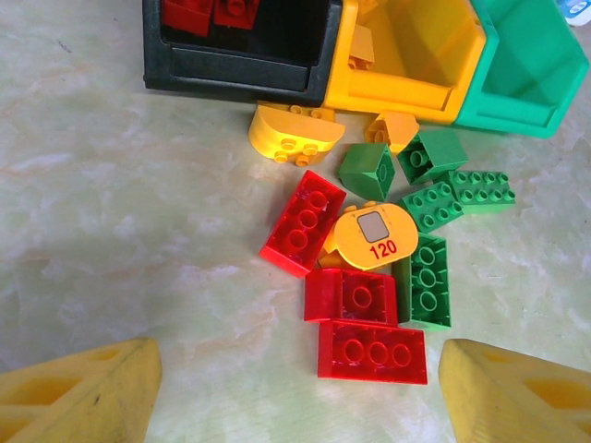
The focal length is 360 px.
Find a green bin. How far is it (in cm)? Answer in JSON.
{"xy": [517, 65], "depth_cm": 37.1}
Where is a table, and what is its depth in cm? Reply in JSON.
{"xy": [111, 203], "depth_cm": 21.6}
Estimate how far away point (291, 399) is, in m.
0.209
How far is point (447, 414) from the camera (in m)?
0.236
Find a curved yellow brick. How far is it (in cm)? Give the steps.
Pixel: (294, 134)
Opposite edges: (248, 131), (339, 139)
Size in pixels = sqrt((339 - 248)^2 + (139 - 131)^2) = 91 px
True size: about 6.4 cm
Distance = focal length * true size / size in pixels = 360 * 6.4 / 91 = 25.3 cm
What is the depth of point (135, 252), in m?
0.210
